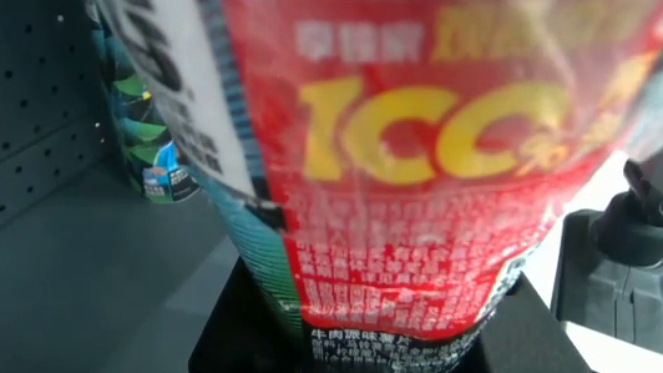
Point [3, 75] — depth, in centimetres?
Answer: 28.1 centimetres.
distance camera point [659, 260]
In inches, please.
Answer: 19.6 inches.
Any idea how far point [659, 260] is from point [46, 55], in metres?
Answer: 0.677 metres.
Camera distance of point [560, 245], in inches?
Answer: 21.1 inches.
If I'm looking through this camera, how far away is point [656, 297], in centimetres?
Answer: 47.7 centimetres.
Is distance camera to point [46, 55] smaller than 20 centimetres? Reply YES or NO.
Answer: NO.
